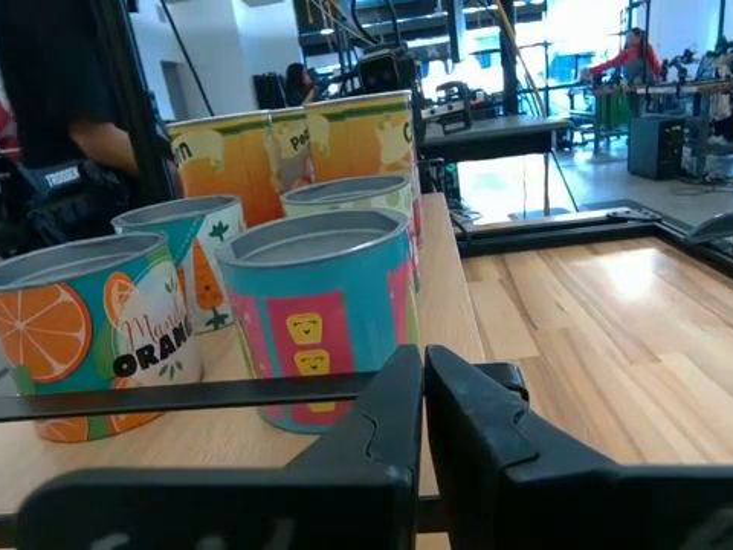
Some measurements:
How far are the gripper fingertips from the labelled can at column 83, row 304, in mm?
121 mm.

